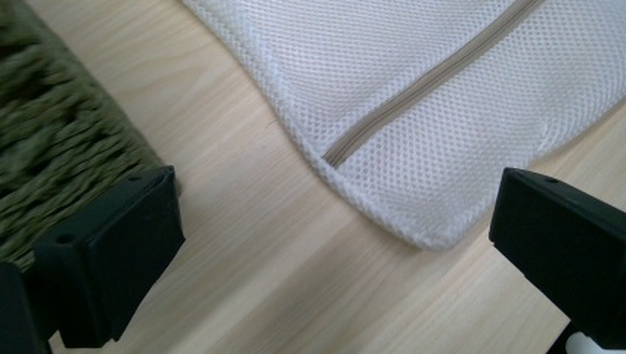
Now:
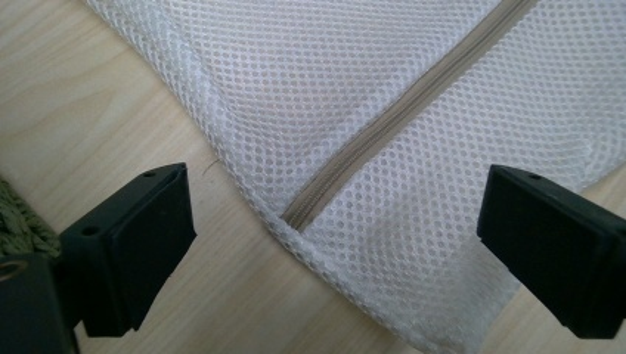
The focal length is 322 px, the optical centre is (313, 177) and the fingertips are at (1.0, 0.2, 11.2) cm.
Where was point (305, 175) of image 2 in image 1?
[341, 129]
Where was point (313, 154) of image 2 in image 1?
[348, 116]
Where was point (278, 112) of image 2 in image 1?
[323, 89]
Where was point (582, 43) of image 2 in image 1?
[551, 54]
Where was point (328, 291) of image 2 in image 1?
[353, 212]
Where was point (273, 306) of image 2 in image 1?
[312, 220]
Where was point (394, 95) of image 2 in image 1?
[407, 83]
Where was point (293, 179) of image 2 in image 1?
[332, 131]
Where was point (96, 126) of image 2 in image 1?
[190, 90]
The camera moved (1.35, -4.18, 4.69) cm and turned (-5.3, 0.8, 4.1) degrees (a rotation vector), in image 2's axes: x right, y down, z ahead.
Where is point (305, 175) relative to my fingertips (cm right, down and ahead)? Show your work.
In image 1: (341, 129)
Lens distortion: small
Without the rotation = (341, 129) rotated by (5.3, -0.8, -4.1) degrees = (332, 96)
Shift in y = 96 - 175 = -79 px
Pixels from centre = 96 - 177 = -81 px
Depth = (focal length * move down - pixels from centre * move ahead) / shift = (322 * (-4.18) - (-81) * 4.69) / (-79) = (-1345.96 - (-379.89)) / (-79) = -966.07 / (-79) = 12.2 cm
Right of the camera = (x - centre x) * depth / focal length = (305 - 313) * 12.2 / 322 = -0.3 cm
Down from the camera = (y - centre y) * depth / focal length = (175 - 177) * 12.2 / 322 = -0.1 cm
From the fingertips = (right, down, depth) - fingertips = (-0.3, -0.1, 12.2) - (1.0, 0.2, 11.2) = (-1.3, -0.3, 1.0) cm
If I closed now, would that point be between the fingertips? maybe
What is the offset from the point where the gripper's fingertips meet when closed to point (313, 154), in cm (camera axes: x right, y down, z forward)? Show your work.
In image 1: (348, 116)
Lens distortion: small
Without the rotation = (348, 116) rotated by (5.3, -0.8, -4.1) degrees = (339, 82)
Shift in y = 82 - 154 = -72 px
Pixels from centre = 82 - 177 = -95 px
Depth = (focal length * move down - pixels from centre * move ahead) / shift = (322 * (-4.18) - (-95) * 4.69) / (-72) = (-1345.96 - (-445.55)) / (-72) = -900.41 / (-72) = 12.5 cm
Right of the camera = (x - centre x) * depth / focal length = (313 - 313) * 12.5 / 322 = 0.0 cm
Down from the camera = (y - centre y) * depth / focal length = (154 - 177) * 12.5 / 322 = -0.9 cm
From the fingertips = (right, down, depth) - fingertips = (0.0, -0.9, 12.5) - (1.0, 0.2, 11.2) = (-1.0, -1.1, 1.3) cm
If I closed now, would that point be between the fingertips? no
